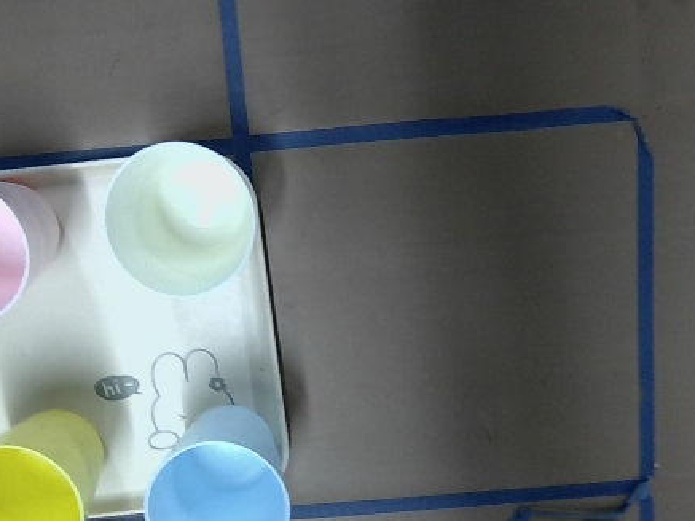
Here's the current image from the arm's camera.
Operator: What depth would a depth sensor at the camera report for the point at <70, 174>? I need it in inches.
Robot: approximately 17.0 inches
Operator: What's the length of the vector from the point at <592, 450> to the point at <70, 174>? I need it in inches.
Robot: approximately 14.5 inches
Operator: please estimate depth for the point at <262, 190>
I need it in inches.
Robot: approximately 17.5 inches
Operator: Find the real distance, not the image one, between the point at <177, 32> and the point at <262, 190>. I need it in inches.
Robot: approximately 4.1 inches
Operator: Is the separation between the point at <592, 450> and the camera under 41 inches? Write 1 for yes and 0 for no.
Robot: 1
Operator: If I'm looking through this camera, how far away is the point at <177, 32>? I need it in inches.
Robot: approximately 16.7 inches
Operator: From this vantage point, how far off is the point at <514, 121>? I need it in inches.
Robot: approximately 17.5 inches
